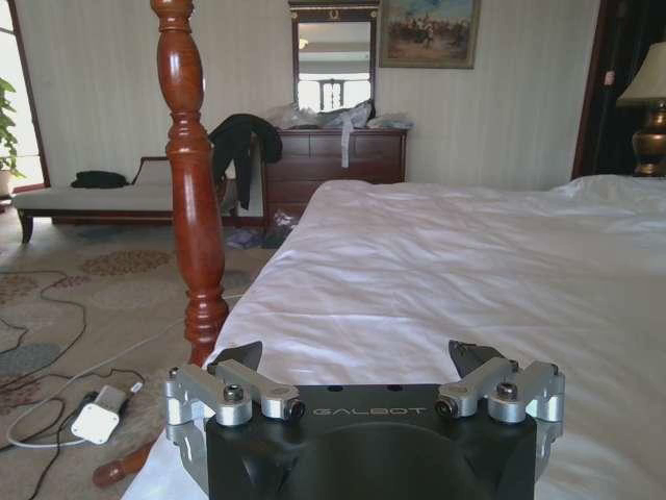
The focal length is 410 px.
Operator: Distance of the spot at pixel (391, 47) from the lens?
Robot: It's roughly 347.5 cm from the lens.
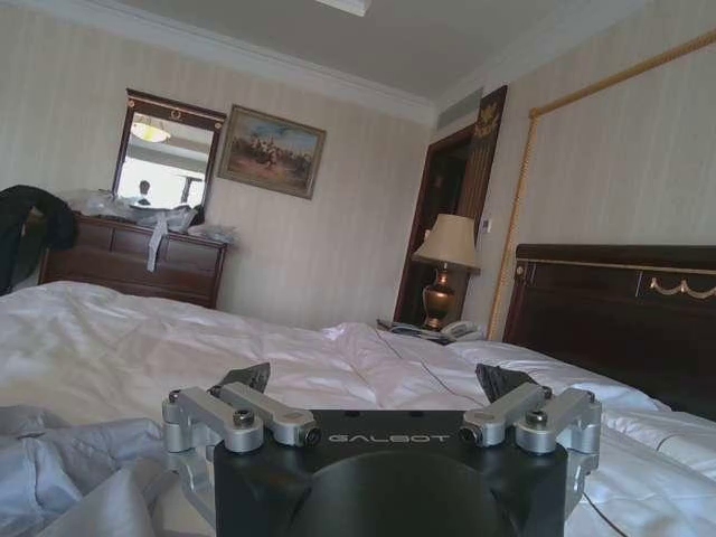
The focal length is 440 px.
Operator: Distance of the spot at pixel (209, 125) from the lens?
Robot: It's roughly 354.3 cm from the lens.
